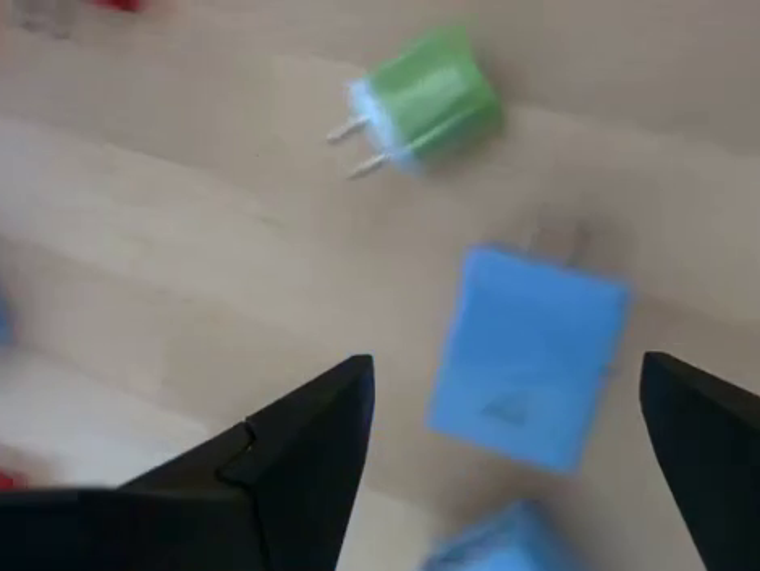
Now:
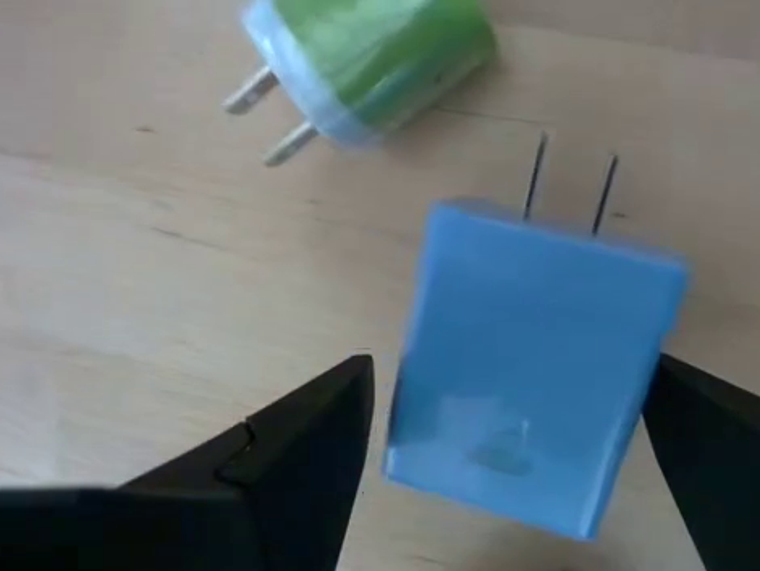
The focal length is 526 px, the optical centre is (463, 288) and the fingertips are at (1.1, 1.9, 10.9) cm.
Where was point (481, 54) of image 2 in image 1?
[493, 122]
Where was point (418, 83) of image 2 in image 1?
[452, 136]
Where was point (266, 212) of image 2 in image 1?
[343, 212]
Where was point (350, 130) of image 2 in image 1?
[408, 162]
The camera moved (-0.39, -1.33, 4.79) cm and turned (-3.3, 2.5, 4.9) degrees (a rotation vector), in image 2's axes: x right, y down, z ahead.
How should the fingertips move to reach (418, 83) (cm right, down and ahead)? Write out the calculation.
Same point in image 1: (452, 136)
Lens distortion: small, but the shift is too small to rely on once the turn is undone
Depth ≈ 9.3 cm
Right of the camera = (x − centre x) × depth ÷ focal length = (418 − 463) × 9.3 ÷ 526 = -0.8 cm
Down from the camera = (y − centre y) × depth ÷ focal length = (83 − 288) × 9.3 ÷ 526 = -3.6 cm
Offset = (right, down, depth) − fingertips = (-0.8, -3.6, 9.3) − (1.1, 1.9, 10.9) = (-1.9, -5.5, -1.6) cm
Would closing now pinch that exact spot? no
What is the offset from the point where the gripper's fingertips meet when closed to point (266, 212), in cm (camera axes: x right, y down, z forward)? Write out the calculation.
Same point in image 1: (343, 212)
Lens distortion: small
Corrected for the turn = (343, 212) rotated by (3.3, -2.5, -4.9) degrees = (310, 192)
Parallax in x = 310 − 266 = 44 px
Pixels from centre = 310 − 463 = -153 px
Depth = (focal length × move right − pixels from centre × move ahead) ÷ parallax = (526 × (-0.39) − (-153) × 4.79) ÷ 44 = (-205.14 − (-732.87)) ÷ 44 = 527.73 ÷ 44 = 12.0 cm
Right of the camera = (x − centre x) × depth ÷ focal length = (266 − 463) × 12.0 ÷ 526 = -4.5 cm
Down from the camera = (y − centre y) × depth ÷ focal length = (212 − 288) × 12.0 ÷ 526 = -1.7 cm
Offset = (right, down, depth) − fingertips = (-4.5, -1.7, 12.0) − (1.1, 1.9, 10.9) = (-5.6, -3.6, 1.1) cm
Would closing now pinch that exact spot? no
